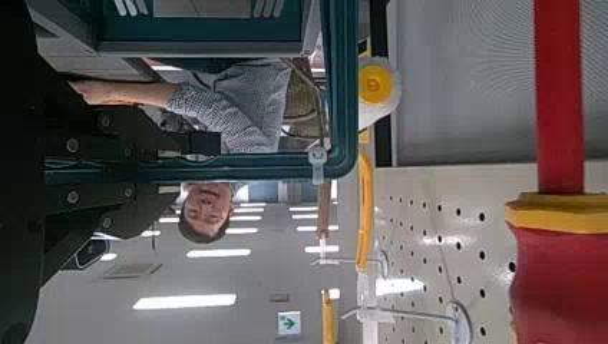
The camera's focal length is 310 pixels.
Report the depth value at pixel (535, 255).

7.7 cm

Estimate how far from the lens pixel (425, 60) is.

37.2 cm

If you measured straight from pixel (425, 60) to pixel (535, 255) with a ruler, what would you get?

34.7 cm

What is the depth value of pixel (574, 277)?

7.1 cm

